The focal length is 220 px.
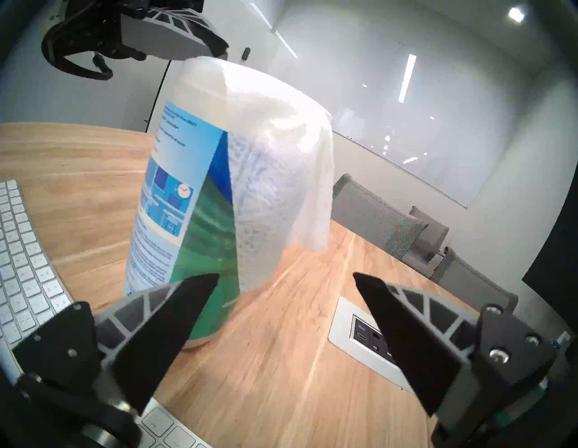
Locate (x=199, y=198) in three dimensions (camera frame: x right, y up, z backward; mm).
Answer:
(-48, 11, -120)

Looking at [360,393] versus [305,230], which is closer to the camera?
[305,230]

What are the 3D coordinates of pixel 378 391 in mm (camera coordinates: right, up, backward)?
(110, -206, -228)

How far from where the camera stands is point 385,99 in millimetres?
2195

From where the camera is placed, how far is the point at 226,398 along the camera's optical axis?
158 millimetres

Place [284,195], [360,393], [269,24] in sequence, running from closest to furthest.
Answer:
[284,195] → [360,393] → [269,24]

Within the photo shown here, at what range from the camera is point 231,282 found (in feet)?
0.52

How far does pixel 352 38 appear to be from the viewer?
2.20 meters

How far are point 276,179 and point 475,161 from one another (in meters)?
2.73

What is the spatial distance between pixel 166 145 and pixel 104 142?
533 mm

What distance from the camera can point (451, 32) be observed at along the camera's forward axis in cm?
178.3

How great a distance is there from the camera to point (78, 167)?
0.33 metres

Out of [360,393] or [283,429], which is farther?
[360,393]

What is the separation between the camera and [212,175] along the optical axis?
11.6cm

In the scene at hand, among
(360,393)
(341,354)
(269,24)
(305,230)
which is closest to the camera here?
(305,230)

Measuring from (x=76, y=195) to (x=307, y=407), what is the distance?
394mm

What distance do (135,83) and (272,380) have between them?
7.141 feet

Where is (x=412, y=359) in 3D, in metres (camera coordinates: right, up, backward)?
(0.044, -0.049, -0.068)

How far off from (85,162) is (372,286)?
0.51m

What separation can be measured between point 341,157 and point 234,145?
253.7 centimetres

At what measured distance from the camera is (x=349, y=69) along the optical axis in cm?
227.7

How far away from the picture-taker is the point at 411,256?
2172mm
